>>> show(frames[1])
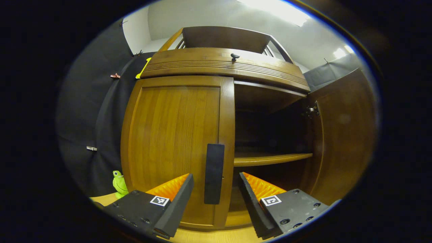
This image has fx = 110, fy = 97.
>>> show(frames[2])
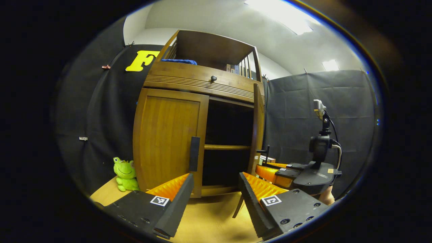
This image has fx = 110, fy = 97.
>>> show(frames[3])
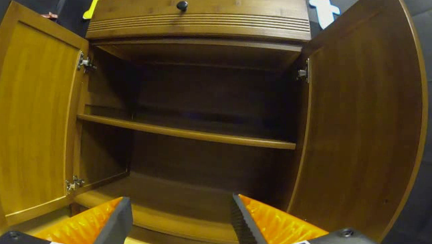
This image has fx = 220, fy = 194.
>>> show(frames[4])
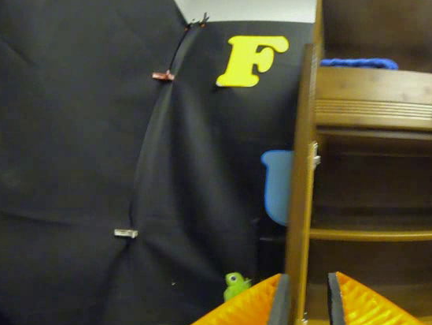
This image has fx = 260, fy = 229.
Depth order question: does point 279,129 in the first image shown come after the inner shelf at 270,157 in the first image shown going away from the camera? Yep.
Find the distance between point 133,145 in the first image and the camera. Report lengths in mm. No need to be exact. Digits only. 197
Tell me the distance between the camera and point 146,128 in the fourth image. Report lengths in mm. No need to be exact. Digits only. 992
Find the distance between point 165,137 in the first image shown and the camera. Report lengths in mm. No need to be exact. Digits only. 210
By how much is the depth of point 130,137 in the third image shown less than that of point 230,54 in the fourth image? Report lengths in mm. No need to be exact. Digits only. 229
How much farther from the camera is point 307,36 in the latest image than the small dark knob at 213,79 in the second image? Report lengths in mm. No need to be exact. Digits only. 564
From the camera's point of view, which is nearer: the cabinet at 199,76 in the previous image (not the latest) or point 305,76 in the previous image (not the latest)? point 305,76 in the previous image (not the latest)
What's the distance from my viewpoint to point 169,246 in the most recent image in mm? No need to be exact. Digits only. 944
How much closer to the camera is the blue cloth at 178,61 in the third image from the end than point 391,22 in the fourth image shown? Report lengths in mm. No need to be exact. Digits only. 159
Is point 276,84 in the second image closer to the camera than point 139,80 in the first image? Nope.
